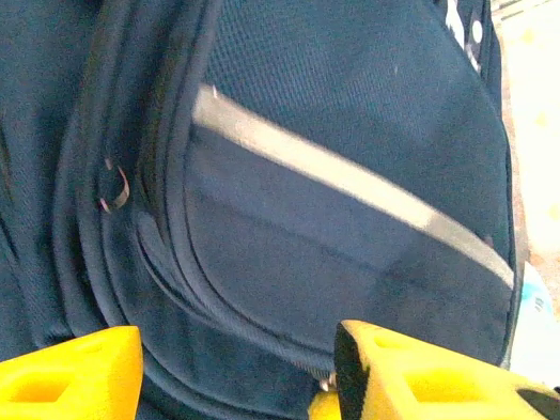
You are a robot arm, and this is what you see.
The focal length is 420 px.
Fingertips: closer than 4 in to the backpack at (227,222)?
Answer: yes
